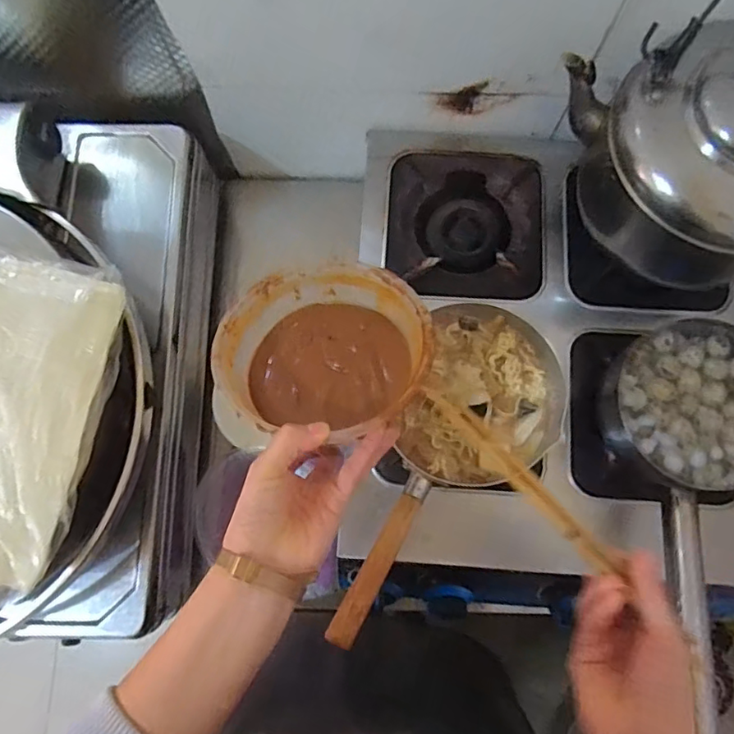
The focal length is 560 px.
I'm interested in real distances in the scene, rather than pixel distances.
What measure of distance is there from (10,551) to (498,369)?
46.2 centimetres

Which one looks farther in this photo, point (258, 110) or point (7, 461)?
point (258, 110)

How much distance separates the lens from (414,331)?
0.44m

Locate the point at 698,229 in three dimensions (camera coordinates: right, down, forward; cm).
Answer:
(31.0, -12.9, 52.7)

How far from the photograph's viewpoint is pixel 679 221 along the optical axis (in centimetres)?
53.2

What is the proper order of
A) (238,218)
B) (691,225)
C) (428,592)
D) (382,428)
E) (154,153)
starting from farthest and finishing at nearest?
(238,218) → (154,153) → (428,592) → (691,225) → (382,428)

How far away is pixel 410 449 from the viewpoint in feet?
1.81

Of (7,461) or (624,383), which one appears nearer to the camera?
(7,461)

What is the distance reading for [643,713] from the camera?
331 mm

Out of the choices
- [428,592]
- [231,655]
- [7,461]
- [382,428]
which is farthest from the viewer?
[428,592]

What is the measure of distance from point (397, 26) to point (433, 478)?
0.54 m

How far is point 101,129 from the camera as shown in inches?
26.65

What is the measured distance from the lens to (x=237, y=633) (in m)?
0.33

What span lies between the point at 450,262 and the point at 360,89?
0.26 metres

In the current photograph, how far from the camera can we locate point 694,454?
531 millimetres

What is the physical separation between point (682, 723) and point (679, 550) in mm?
222

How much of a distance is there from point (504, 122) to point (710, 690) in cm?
61.8

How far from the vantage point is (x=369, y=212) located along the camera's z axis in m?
0.68

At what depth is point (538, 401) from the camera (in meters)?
0.56

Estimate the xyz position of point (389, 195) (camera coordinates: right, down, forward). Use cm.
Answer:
(2.7, -20.8, 68.2)

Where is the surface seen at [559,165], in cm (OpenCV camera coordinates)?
(23.7, -24.8, 69.2)

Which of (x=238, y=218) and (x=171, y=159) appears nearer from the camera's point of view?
(x=171, y=159)

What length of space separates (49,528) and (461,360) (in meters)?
0.40
